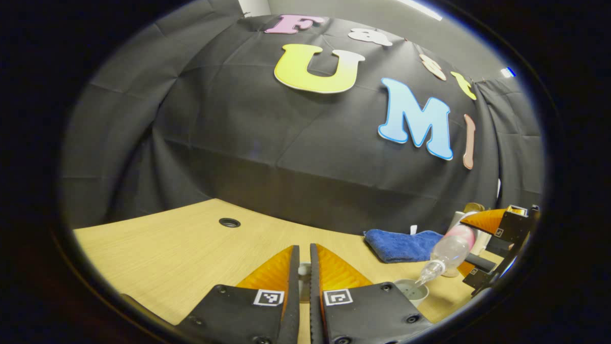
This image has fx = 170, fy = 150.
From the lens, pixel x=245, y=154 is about 504 millimeters away.
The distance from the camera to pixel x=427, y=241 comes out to 399 millimeters.
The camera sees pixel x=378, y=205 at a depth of 503 millimeters.
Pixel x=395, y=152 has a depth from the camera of 505 millimeters.
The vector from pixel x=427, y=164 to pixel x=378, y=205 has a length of 273 millimeters.
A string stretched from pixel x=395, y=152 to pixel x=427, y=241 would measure 384 millimeters.
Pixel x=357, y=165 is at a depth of 506 millimeters.
